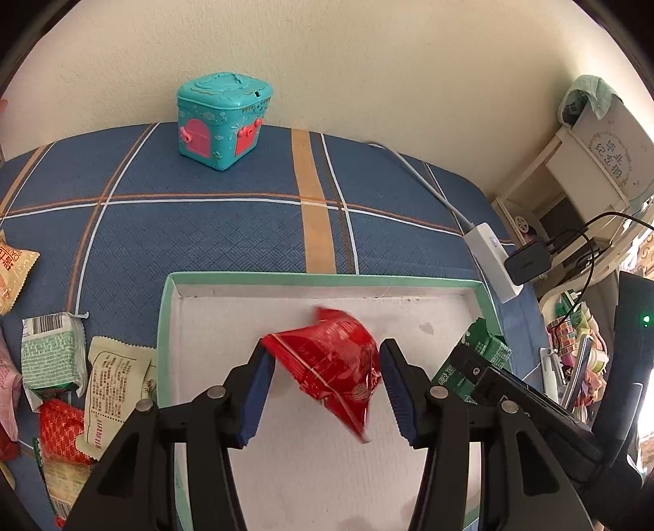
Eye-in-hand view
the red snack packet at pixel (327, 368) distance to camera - 12 centimeters
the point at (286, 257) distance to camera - 20 centimeters
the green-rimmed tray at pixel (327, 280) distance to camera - 17 centimeters
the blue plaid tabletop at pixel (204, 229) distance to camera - 18 centimeters
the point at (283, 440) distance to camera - 13 centimeters
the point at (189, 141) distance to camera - 19 centimeters
